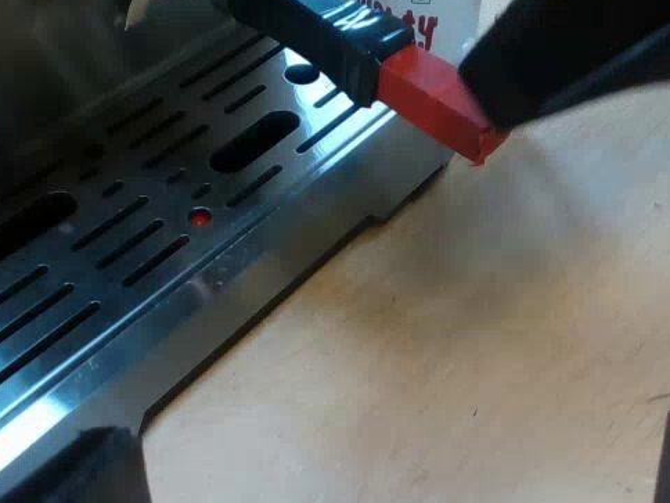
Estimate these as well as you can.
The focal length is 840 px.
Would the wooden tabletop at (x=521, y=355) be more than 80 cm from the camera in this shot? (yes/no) No
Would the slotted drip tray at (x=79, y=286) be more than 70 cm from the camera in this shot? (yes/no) No
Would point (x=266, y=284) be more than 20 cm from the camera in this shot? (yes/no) Yes
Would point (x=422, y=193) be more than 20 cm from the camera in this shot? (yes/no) Yes
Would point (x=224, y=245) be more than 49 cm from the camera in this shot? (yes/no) No
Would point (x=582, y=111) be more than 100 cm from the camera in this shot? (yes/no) No
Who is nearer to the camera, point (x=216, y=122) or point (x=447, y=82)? point (x=447, y=82)
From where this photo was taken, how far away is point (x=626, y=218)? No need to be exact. I'd estimate 47 cm.
